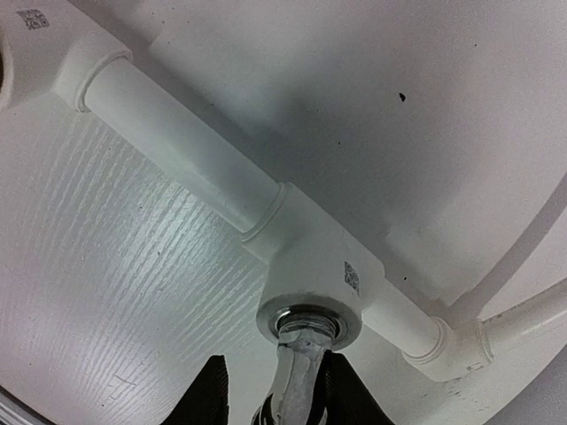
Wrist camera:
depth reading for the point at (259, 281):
6 inches
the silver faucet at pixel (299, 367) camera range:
3 inches
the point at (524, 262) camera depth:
7 inches
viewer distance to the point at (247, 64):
5 inches
